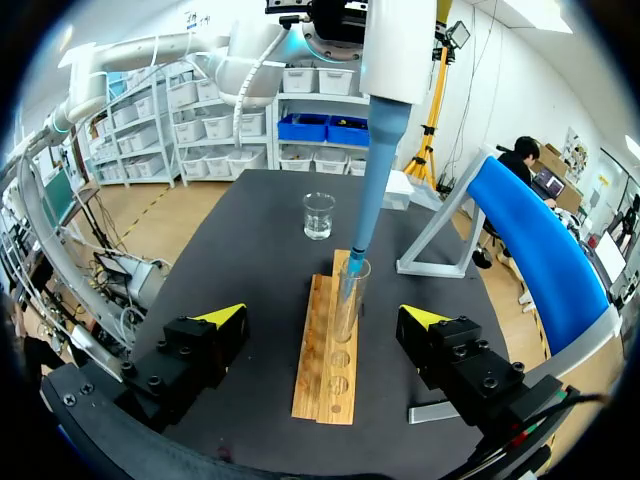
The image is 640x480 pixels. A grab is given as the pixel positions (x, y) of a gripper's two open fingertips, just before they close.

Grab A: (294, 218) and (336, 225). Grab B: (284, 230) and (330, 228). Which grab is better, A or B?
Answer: A

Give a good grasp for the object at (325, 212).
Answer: [[296, 219], [339, 222]]

